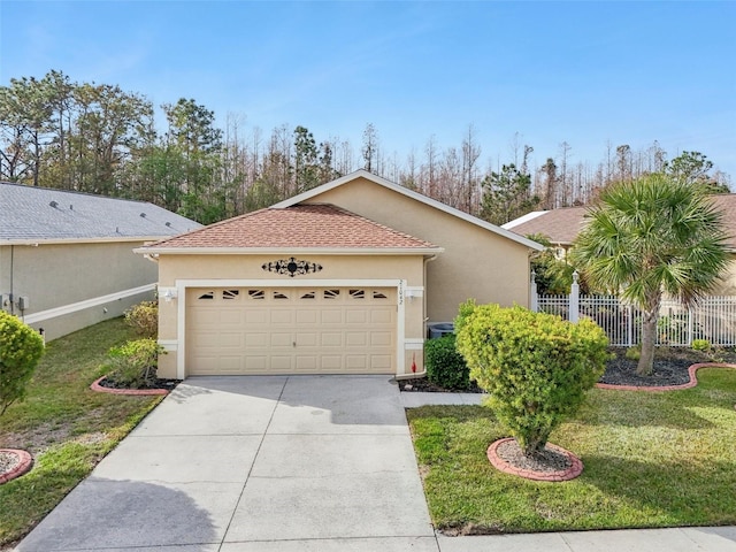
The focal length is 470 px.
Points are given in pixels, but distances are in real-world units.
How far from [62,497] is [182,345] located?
543cm

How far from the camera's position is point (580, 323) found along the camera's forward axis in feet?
21.8

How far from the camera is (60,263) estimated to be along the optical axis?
599 inches

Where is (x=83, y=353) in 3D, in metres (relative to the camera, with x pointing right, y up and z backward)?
(-8.02, -2.19, -13.17)

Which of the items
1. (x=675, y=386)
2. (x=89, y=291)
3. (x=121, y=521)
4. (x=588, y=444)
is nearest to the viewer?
(x=121, y=521)

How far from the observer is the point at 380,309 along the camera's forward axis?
38.0 feet

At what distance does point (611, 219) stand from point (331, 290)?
698 centimetres

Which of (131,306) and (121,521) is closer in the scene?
(121,521)

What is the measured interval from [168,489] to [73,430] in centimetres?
300

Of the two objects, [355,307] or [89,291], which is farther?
[89,291]

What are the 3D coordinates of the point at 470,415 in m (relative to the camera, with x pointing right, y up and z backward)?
(1.91, -2.59, -8.66)

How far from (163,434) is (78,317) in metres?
10.6

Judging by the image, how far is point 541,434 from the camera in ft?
21.2

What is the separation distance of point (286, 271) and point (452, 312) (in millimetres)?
5129

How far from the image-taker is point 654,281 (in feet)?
35.1

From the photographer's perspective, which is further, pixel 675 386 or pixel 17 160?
pixel 17 160

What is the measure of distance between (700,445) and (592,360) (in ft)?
9.55

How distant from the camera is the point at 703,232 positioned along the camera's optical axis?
1088 centimetres

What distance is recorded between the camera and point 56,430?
790cm

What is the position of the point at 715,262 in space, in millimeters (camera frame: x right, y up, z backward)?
(7870, 299, -10570)

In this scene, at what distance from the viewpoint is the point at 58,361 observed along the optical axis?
12.4 meters

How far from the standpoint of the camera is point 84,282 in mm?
16688

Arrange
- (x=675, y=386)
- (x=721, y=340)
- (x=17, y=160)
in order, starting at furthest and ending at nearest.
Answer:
(x=17, y=160) → (x=721, y=340) → (x=675, y=386)
